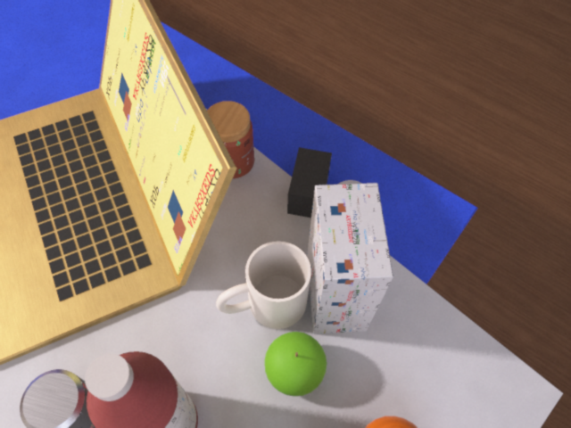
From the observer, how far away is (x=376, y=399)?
22.46 inches

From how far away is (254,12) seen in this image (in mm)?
2084

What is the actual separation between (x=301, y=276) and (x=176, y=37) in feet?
1.548

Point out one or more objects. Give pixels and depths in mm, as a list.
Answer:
- box (347, 257): 475 mm
- block (306, 179): 651 mm

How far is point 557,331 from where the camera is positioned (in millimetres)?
1460

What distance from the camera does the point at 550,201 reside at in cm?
166.8

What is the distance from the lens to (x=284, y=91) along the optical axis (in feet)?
6.169

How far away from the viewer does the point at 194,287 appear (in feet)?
2.071

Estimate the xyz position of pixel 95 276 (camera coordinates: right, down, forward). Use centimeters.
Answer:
(-22.5, 7.4, 62.2)

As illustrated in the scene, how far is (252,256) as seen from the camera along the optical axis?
553 mm

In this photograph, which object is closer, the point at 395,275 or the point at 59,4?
the point at 395,275

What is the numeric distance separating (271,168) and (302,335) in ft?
0.835

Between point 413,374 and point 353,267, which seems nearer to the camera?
point 353,267

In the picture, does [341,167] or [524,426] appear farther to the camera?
[341,167]

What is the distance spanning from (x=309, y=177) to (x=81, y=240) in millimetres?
290

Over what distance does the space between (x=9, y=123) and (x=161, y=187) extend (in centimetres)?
28.3

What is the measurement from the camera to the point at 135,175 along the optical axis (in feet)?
2.273

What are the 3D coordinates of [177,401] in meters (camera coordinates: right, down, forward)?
(-0.091, 0.157, 0.440)
